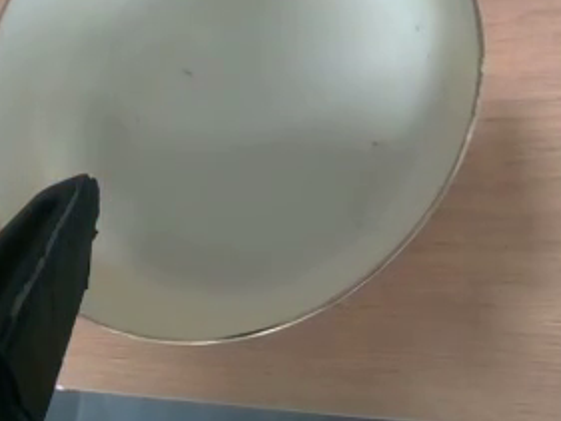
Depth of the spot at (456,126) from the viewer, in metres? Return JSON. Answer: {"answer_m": 0.17}
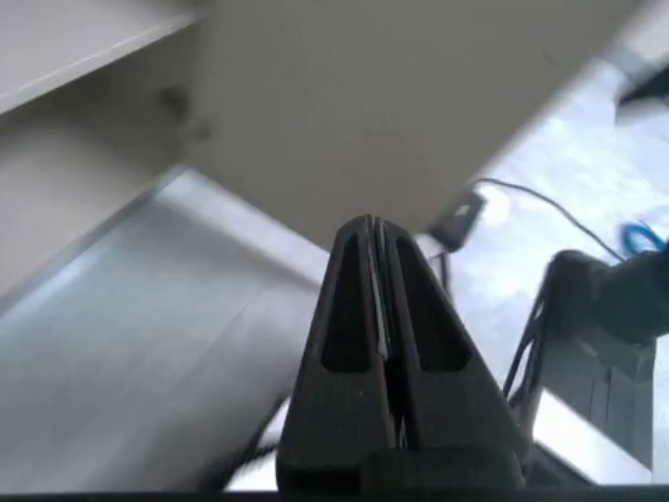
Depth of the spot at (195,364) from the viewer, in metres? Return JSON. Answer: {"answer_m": 0.75}
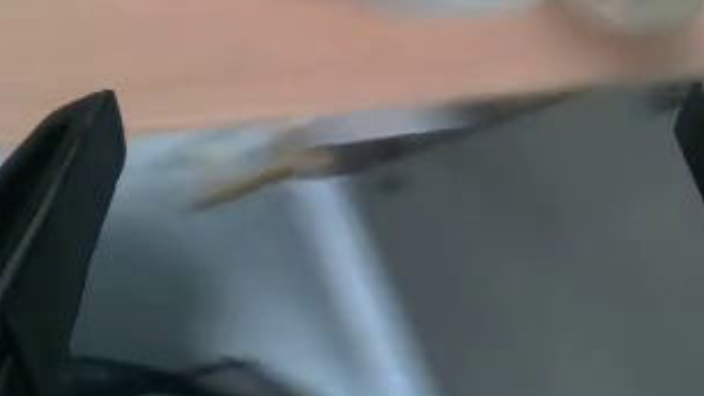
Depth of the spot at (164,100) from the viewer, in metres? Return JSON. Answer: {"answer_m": 0.21}
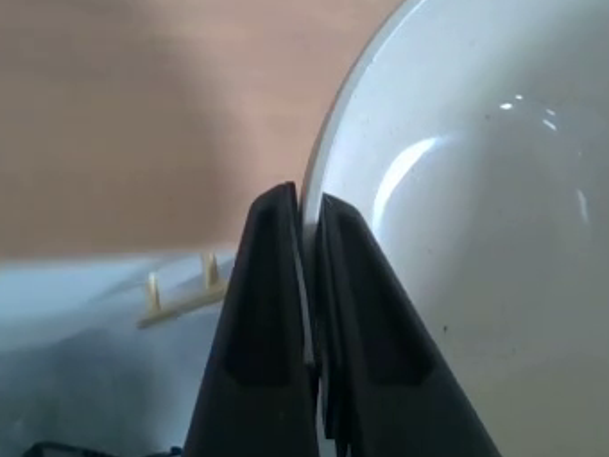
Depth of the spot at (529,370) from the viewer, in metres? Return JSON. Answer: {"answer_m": 0.16}
